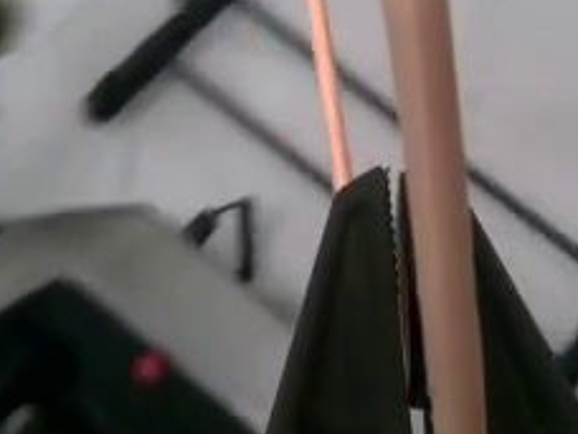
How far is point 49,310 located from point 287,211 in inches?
16.17

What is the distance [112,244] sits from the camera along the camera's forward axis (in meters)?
0.838

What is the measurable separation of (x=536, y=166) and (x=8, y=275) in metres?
0.737

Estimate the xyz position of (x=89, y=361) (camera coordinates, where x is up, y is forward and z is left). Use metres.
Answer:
(-0.146, 0.831, 0.199)

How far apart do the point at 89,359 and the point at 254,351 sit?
0.168 meters

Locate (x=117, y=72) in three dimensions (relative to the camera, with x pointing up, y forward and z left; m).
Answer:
(0.205, 1.175, 0.241)

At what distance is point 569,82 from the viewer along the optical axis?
1216 mm

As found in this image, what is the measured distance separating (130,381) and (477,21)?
775 mm

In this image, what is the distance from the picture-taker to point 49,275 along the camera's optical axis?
0.836 metres

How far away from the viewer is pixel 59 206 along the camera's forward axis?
3.773 ft

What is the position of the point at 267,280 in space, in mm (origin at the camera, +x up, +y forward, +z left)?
(-87, 1123, 28)

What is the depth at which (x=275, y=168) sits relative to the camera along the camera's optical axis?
117.1cm

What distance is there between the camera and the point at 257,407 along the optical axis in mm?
785

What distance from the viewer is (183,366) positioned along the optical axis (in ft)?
2.631

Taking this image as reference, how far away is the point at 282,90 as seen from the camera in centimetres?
120.9

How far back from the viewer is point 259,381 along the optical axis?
0.796 metres
